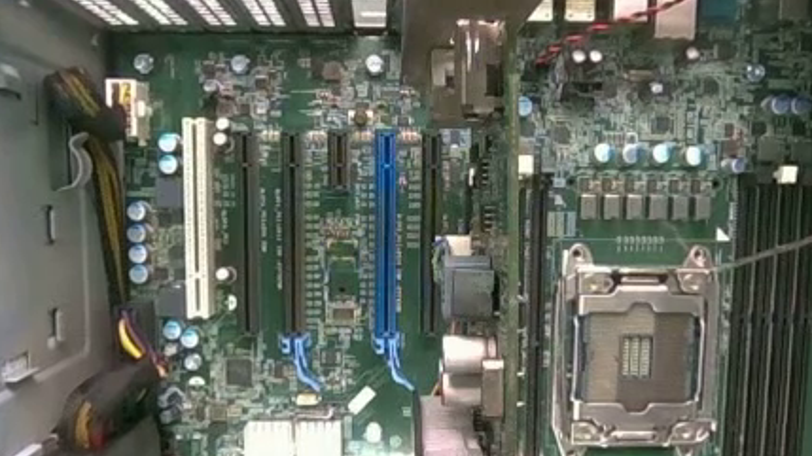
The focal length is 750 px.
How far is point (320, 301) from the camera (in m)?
0.336
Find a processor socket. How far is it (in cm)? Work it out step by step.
Position in the image: (635, 328)
Edge pixels: (631, 447), (637, 267)
Size in the image = sqrt((637 - 631)^2 + (447 - 267)^2) = 180 px
Physical size: about 8.4 cm
Distance from the camera = focal length * physical size / size in the image = 750 * 8.4 / 180 = 35.0 cm
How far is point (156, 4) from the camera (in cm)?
27.8
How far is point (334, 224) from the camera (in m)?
0.333
